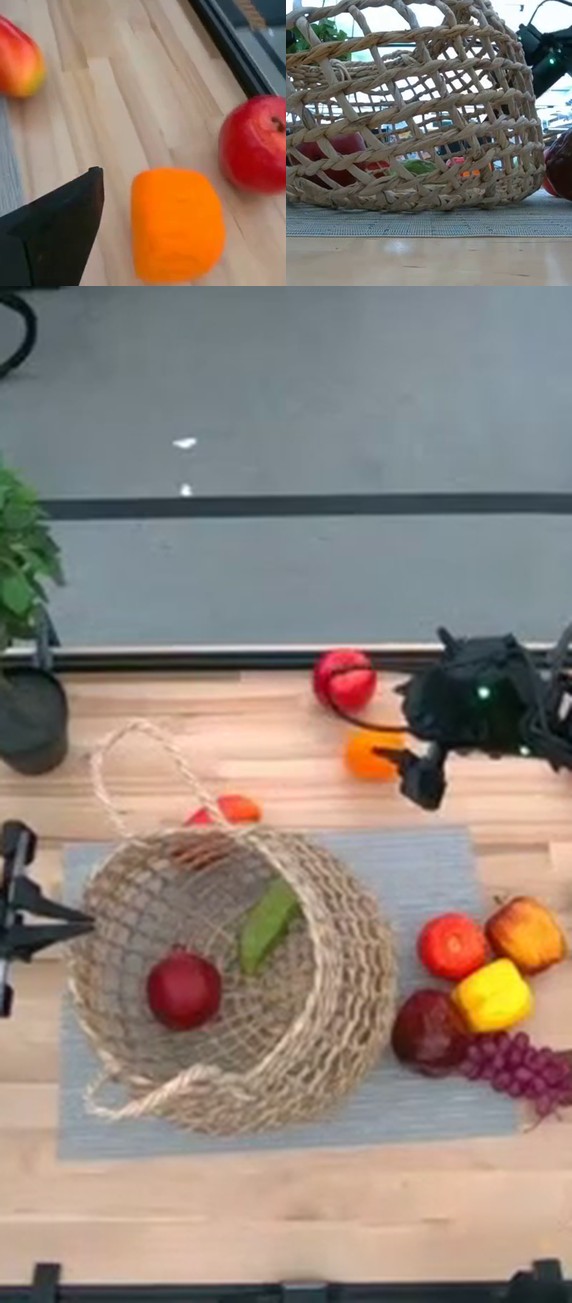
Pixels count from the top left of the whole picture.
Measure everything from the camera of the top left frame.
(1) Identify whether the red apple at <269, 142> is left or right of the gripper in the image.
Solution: right
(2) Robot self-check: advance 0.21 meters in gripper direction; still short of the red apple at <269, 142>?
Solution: no
